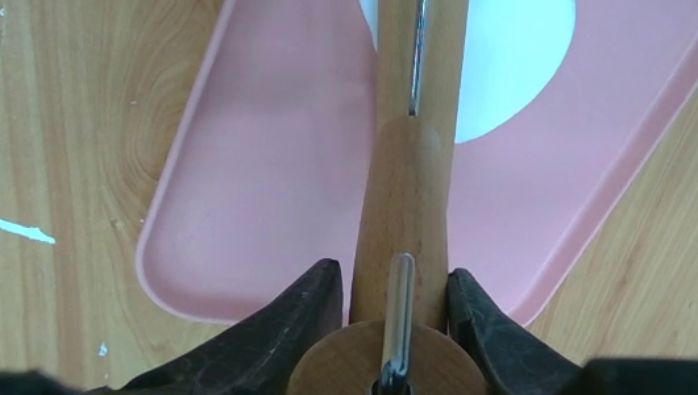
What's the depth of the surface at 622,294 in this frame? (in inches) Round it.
Around 14 inches.
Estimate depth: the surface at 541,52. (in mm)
It's about 239 millimetres away.
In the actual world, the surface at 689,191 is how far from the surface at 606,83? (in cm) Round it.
It comes to 12 centimetres.
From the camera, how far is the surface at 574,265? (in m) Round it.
The camera is 0.33 metres from the surface at 574,265.
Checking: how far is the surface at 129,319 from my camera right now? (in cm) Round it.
Somewhere near 25 centimetres.
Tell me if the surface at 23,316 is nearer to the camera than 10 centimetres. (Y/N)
N
